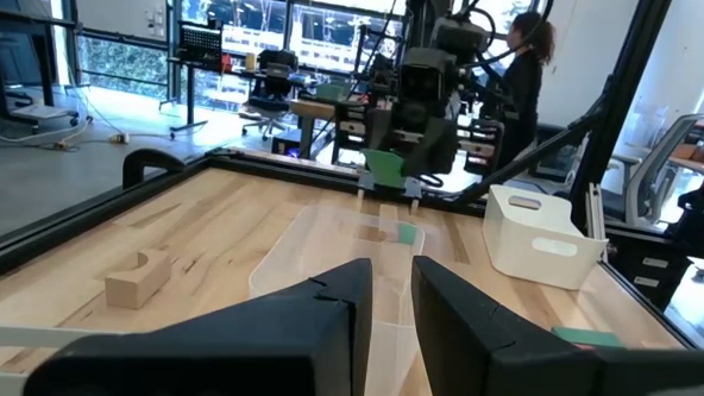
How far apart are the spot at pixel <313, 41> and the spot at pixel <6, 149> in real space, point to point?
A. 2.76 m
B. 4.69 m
A
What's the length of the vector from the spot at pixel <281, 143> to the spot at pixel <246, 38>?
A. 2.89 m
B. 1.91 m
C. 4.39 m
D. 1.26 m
B
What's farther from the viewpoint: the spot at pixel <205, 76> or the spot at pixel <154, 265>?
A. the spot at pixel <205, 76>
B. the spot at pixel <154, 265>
A
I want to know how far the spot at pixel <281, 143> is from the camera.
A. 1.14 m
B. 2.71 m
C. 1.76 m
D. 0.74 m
B
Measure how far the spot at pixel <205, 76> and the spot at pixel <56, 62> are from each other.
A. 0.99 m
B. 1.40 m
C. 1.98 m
B
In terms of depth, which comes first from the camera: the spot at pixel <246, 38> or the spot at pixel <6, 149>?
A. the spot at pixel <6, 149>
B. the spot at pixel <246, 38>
A
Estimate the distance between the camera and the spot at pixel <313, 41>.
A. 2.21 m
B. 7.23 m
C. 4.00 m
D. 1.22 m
C
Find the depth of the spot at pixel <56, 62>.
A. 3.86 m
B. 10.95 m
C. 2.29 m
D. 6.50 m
A
